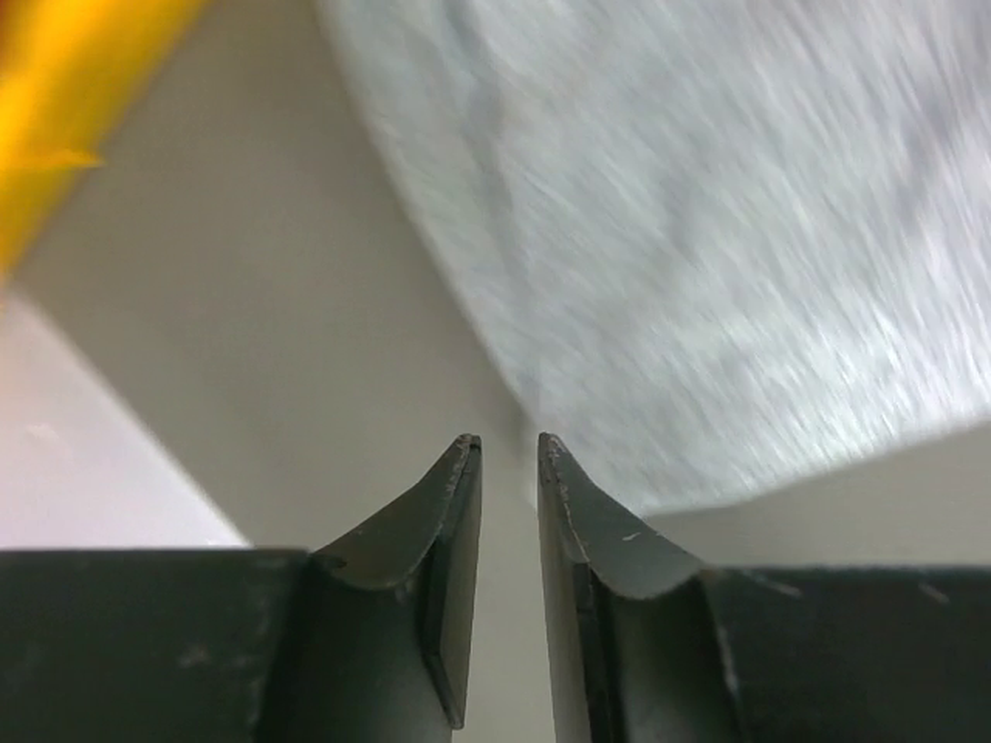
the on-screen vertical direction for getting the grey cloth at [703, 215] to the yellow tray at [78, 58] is up
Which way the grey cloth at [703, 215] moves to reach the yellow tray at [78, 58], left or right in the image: left.
